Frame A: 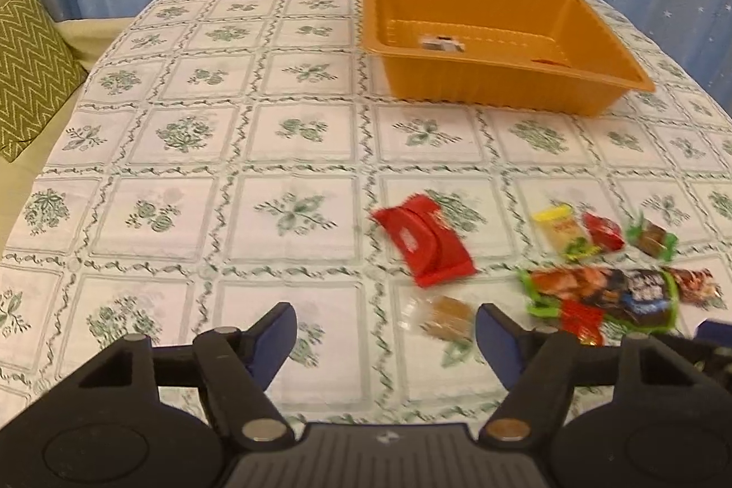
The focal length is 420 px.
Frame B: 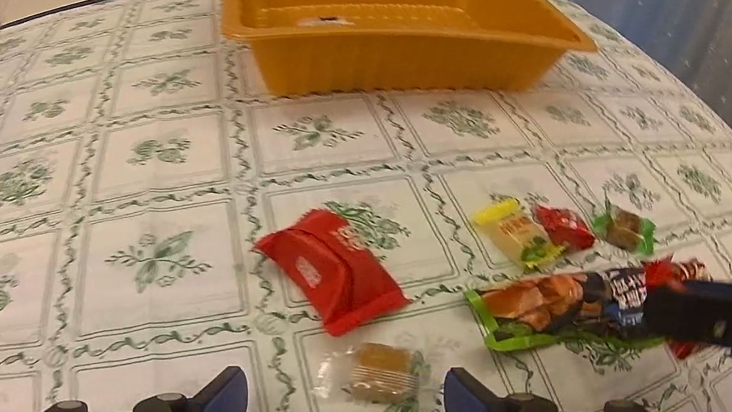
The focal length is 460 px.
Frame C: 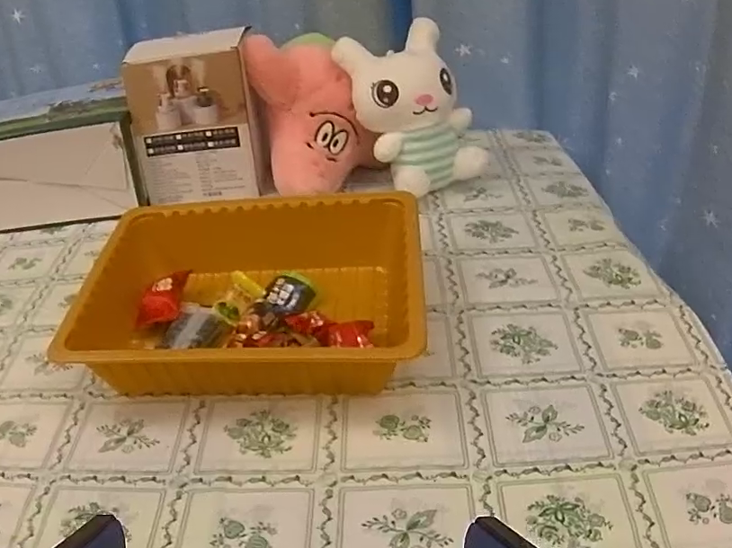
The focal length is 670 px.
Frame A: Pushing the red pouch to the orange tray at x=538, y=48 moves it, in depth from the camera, farther
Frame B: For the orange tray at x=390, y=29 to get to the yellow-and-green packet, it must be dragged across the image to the right.
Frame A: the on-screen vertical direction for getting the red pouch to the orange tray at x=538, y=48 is up
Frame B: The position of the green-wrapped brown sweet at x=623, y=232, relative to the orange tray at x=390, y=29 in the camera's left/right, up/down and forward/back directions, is 13 cm right, 12 cm down and 2 cm back.
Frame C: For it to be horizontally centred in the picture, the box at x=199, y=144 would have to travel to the right.
